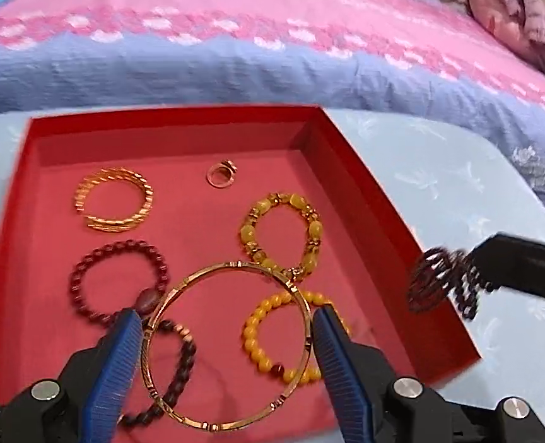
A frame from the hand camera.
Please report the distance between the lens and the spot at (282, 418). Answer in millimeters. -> 189 mm, roughly.
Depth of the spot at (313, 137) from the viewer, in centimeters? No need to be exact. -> It's about 33 cm away.
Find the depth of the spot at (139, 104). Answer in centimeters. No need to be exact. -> The camera is 40 cm from the spot at (139, 104).
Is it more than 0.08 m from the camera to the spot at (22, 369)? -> Yes
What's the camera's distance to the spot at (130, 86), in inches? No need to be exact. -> Looks like 15 in.
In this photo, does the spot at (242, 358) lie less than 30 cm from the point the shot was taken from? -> Yes
